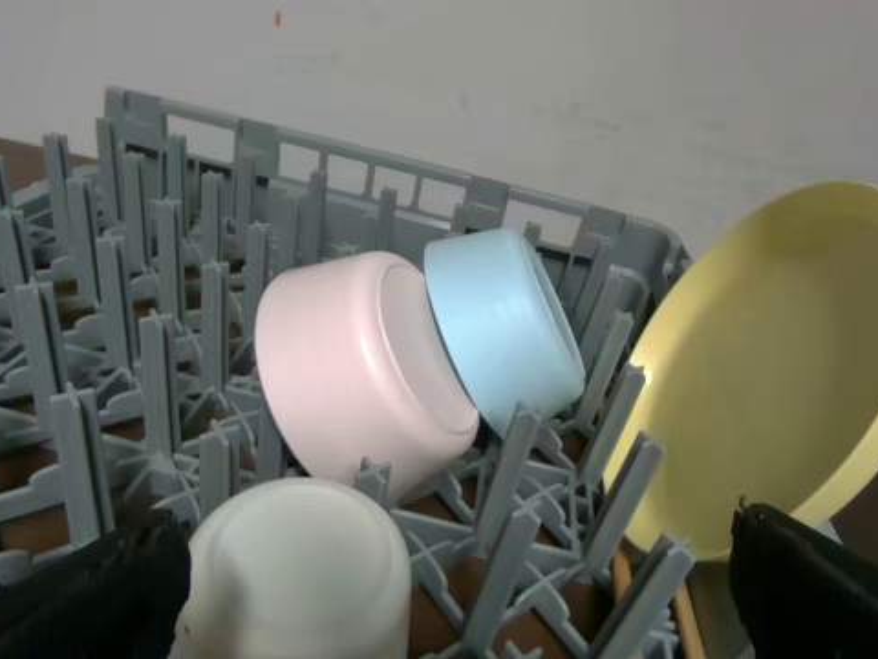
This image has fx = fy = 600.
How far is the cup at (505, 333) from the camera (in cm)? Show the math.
Real size ~ 9.7 cm
Edges: (465, 235), (539, 413)
Apparent size = sqrt((539 - 465)**2 + (413 - 235)**2) = 193 px
Distance = focal length * real size / apparent size = 600 * 9.7 / 193 = 30.2 cm
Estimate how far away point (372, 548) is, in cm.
15.0
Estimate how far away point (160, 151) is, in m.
0.474
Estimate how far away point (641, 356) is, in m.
0.350
